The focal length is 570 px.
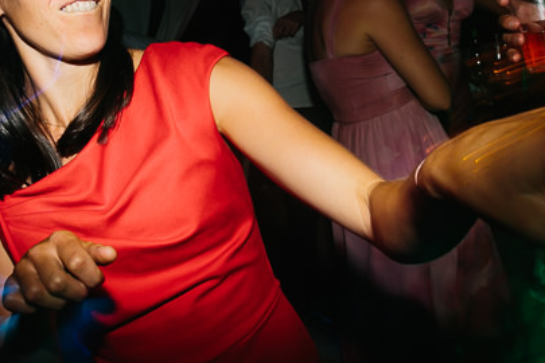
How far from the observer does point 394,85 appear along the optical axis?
3001 mm

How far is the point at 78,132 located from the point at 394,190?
0.83 m

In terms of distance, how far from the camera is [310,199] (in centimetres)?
133

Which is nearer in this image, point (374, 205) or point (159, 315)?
point (374, 205)

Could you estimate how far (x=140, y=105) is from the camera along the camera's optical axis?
1.46 meters

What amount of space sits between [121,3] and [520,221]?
6979 mm

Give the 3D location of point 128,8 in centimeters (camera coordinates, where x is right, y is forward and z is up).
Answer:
(-189, 709, 225)

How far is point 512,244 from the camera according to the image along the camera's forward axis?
349 cm

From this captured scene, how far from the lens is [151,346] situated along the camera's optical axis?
4.68 feet

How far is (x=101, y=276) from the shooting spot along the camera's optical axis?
1075 millimetres

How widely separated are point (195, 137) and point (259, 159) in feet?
0.56

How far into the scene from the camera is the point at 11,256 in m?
1.47

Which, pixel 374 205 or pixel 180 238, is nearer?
pixel 374 205

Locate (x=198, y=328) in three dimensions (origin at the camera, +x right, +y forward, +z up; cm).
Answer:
(-19, 143, -36)

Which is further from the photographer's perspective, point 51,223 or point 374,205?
point 51,223

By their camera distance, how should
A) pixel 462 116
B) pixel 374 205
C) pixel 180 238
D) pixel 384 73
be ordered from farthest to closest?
pixel 462 116
pixel 384 73
pixel 180 238
pixel 374 205

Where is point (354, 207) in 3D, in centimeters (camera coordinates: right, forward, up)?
(17, 123, -5)

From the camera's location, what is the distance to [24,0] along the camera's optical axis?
55.6 inches

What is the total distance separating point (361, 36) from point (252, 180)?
237 centimetres

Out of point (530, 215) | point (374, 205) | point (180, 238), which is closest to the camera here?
point (530, 215)

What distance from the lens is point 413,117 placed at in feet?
9.99

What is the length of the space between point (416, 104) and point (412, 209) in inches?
82.9

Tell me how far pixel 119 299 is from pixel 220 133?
0.48m
